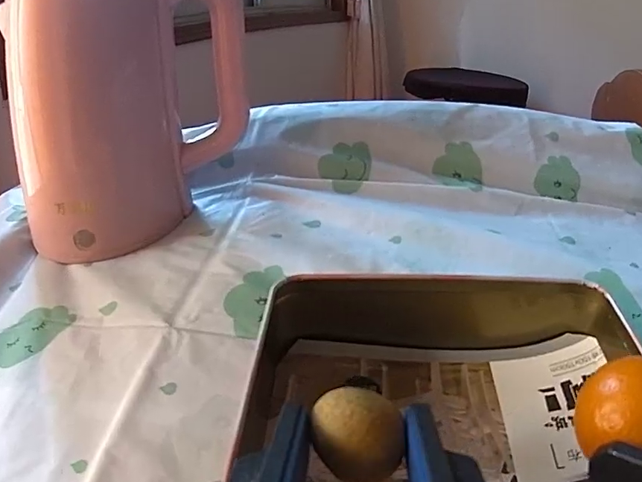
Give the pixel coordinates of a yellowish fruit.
(357, 436)
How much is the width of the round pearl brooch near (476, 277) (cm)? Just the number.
Can't see any round pearl brooch.
